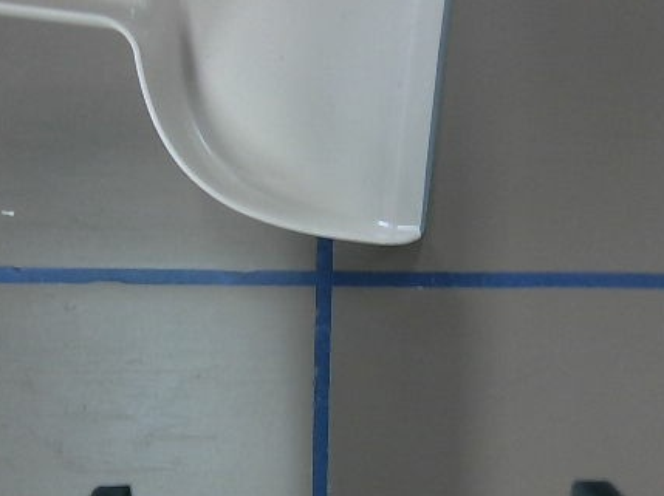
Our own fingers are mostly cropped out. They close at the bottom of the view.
what's the in-plane offset to the dustpan from the tool tip's line
Use m.

left by 0.024 metres / up by 0.128 metres

Report the distance the dustpan lies ahead of the fingertips along the gripper's heading. Use m.

0.290 metres

